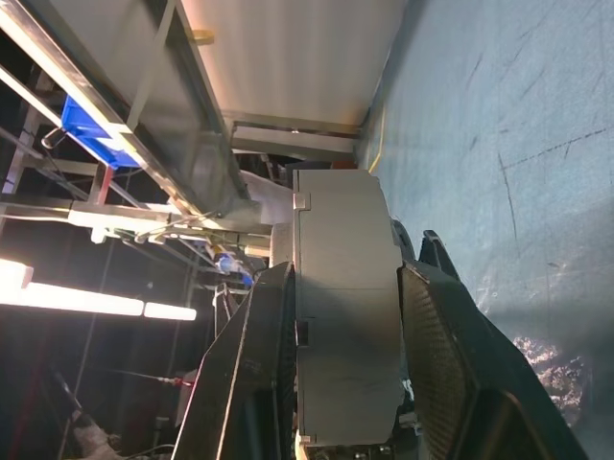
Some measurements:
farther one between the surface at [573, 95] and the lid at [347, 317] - The surface at [573, 95]
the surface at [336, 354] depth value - 0.090m
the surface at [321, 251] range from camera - 0.095m
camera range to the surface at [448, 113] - 0.329m
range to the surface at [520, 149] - 0.205m
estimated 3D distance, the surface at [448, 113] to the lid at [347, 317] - 0.293m
